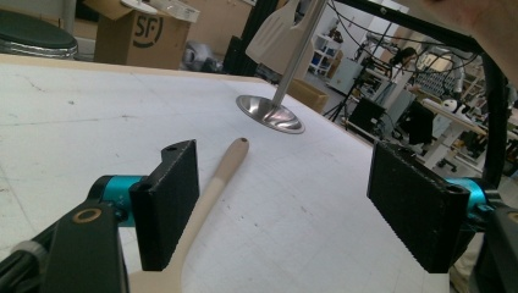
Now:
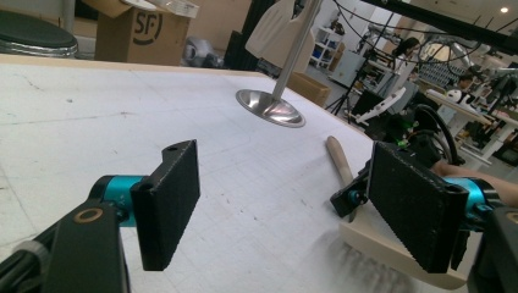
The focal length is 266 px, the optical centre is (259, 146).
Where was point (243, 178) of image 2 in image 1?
[244, 184]
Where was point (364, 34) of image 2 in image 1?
[362, 43]
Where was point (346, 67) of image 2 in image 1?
[344, 75]
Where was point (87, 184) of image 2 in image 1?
[87, 186]
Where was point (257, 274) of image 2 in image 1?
[257, 281]
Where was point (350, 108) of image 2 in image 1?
[347, 115]
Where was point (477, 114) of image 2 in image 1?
[472, 123]
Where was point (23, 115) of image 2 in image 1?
[25, 116]
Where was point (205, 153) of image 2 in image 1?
[206, 158]
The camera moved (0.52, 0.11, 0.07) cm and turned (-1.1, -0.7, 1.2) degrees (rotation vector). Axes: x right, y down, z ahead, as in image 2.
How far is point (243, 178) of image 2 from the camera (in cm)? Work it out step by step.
Match in image 1: (244, 184)
Lens distortion: small
With the camera's turn undone = (244, 184) rotated by (1.1, 0.7, -1.2) degrees = (248, 179)
Shift in x = 248 - 243 = 5 px, too small to triangulate
Depth: about 29.5 cm
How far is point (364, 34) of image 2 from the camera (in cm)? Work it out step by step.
Match in image 1: (362, 43)
Lens distortion: small
With the camera's turn undone = (362, 43) rotated by (1.1, 0.7, -1.2) degrees = (364, 34)
Shift in x = 364 - 364 = 0 px, too small to triangulate
Depth: about 413.2 cm
